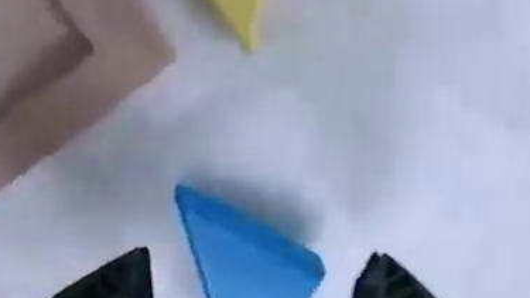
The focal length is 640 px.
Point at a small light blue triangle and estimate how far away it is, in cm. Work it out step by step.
Position in the image: (249, 271)
Edge pixels: (202, 289), (315, 253)
Size in pixels = sqrt((315 - 202)**2 + (289 - 253)**2) = 119 px
Actual size ~ 2.4 cm
Depth = focal length * actual size / size in pixels = 640 * 2.4 / 119 = 12.9 cm
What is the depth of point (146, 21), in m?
0.107
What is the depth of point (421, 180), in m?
0.130
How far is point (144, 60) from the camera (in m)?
0.110
